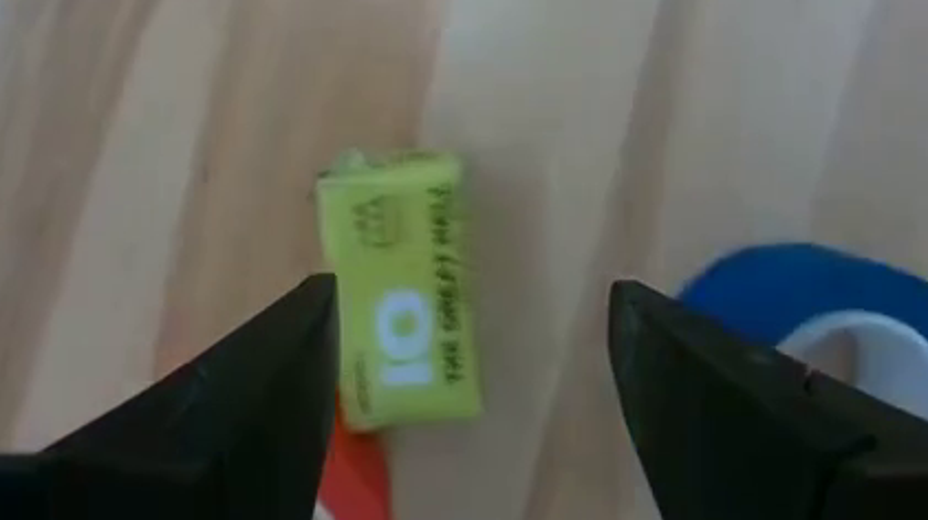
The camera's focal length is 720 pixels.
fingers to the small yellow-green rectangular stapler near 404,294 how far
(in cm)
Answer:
3.4 centimetres
